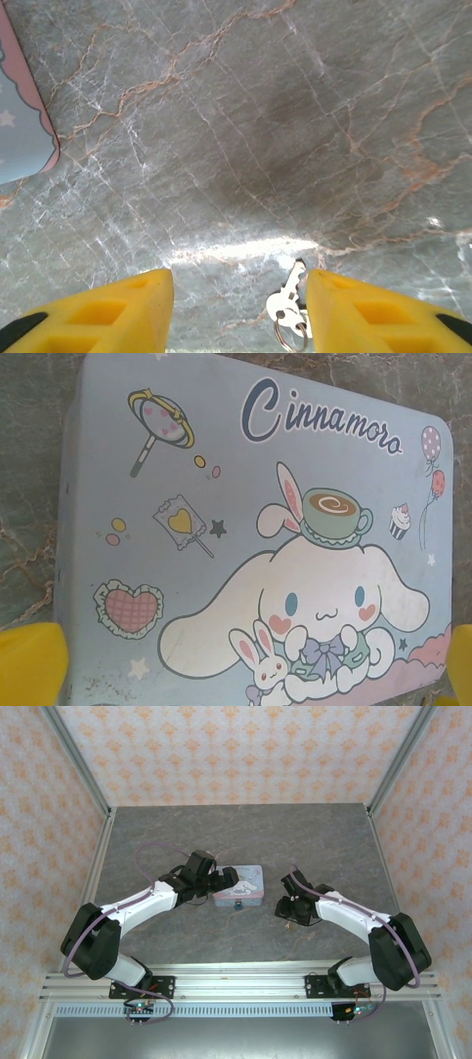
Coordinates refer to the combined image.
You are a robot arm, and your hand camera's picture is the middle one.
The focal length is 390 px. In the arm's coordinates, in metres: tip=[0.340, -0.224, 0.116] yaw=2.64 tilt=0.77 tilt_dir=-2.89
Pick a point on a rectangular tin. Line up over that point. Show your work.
Rectangular tin: pixel (237, 518)
Spot straight below the gripper: (201, 616)
Error right in the picture ≈ 0.012 m
Error up in the picture ≈ 0.030 m
Picture right, in the arm's axes = (cos(yaw), sin(yaw)) = (cos(2.64), sin(2.64)) = (-0.877, 0.481)
Picture up, in the arm's axes = (-sin(yaw), cos(yaw)) = (-0.481, -0.877)
Move = error right × picture right + error up × picture up = 0.012 × (-0.877, 0.481) + 0.030 × (-0.481, -0.877) = (-0.025, -0.021) m
New position = tip + move = (0.340, -0.224) + (-0.025, -0.021) = (0.315, -0.245) m
Distance to move = √((-0.025)² + (-0.021)²) = 0.033 m
Already lined up (within 0.02 m)? 0.033 ≥ 0.02, so no
